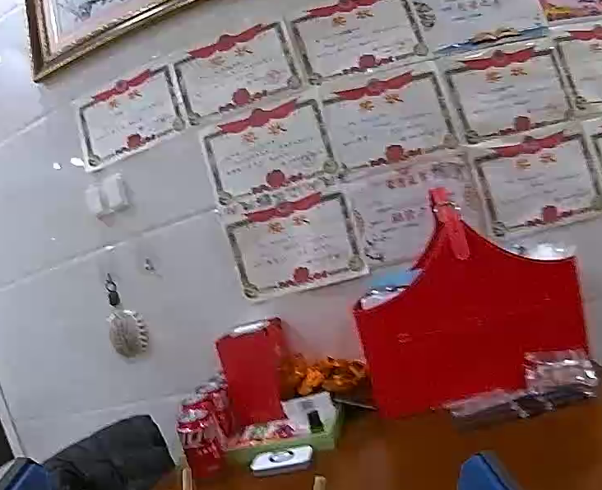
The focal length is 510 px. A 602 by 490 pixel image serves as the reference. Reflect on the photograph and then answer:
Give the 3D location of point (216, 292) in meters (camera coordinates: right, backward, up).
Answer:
(-0.187, -1.117, -0.105)

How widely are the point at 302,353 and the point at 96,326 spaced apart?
0.523m

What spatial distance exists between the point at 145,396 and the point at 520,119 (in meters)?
1.071

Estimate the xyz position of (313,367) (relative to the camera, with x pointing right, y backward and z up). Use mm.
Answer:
(27, -990, -242)

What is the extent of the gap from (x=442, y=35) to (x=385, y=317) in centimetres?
61.3

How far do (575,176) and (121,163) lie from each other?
1018 mm

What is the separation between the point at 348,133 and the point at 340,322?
1.298 feet

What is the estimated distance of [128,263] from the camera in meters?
1.157

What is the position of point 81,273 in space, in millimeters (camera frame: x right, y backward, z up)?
(-546, -1185, -60)

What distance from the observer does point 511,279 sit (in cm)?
79.6

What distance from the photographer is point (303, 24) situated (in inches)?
41.41

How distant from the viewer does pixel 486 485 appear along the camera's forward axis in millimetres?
97

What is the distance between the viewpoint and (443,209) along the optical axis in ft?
2.693

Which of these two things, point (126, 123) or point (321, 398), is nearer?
point (321, 398)

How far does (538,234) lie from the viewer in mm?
977

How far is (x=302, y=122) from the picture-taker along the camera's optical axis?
1.064 m

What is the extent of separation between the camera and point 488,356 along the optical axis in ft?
2.667

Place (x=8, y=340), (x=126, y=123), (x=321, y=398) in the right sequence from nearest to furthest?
(x=321, y=398) < (x=126, y=123) < (x=8, y=340)

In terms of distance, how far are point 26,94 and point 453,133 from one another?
1078 millimetres

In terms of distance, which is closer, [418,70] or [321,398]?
[321,398]

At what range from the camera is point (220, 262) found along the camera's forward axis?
43.79 inches

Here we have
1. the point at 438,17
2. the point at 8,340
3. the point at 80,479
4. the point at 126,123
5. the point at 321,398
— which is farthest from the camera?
the point at 8,340

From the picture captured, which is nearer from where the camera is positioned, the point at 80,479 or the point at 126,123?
the point at 80,479
